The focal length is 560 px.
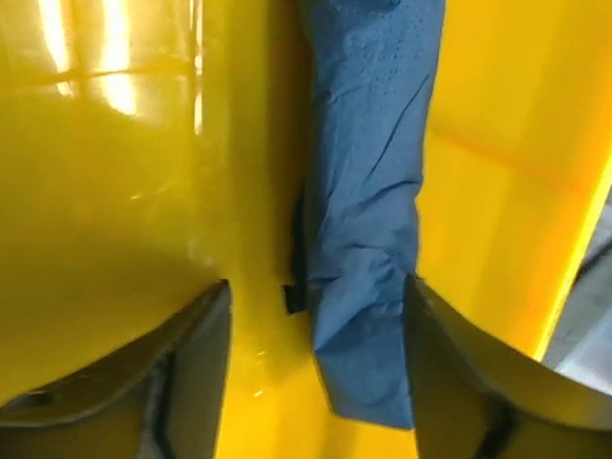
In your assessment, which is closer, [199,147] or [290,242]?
[199,147]

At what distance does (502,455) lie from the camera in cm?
6.8

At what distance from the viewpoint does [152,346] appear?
0.099 metres

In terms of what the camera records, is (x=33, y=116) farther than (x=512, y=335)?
No

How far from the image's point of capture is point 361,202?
14.2 centimetres

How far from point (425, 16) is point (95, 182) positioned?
0.079m

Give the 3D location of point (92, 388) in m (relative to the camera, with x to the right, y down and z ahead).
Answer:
(-0.031, 0.023, 0.081)

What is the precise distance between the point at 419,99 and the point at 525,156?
41mm

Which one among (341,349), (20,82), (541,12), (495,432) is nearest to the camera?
(495,432)

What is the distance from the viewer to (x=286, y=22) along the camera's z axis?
132mm

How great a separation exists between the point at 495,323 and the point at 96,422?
0.476ft

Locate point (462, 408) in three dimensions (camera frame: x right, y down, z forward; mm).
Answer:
(24, 28, 86)

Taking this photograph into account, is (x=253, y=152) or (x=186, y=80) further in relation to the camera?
(x=253, y=152)

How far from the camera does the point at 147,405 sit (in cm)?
8.2

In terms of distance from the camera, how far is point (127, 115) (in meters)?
0.115

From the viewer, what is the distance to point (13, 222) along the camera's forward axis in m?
0.108

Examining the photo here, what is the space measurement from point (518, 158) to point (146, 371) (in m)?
0.117

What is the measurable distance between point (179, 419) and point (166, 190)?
5.3cm

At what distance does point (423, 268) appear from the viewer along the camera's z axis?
192 millimetres

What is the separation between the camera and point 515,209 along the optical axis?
0.534ft

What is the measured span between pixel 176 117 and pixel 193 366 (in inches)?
2.10

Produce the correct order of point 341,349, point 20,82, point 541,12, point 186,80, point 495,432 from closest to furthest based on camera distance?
point 495,432 → point 20,82 → point 186,80 → point 541,12 → point 341,349

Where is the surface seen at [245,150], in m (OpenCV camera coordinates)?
(-0.015, -0.020, 0.141)
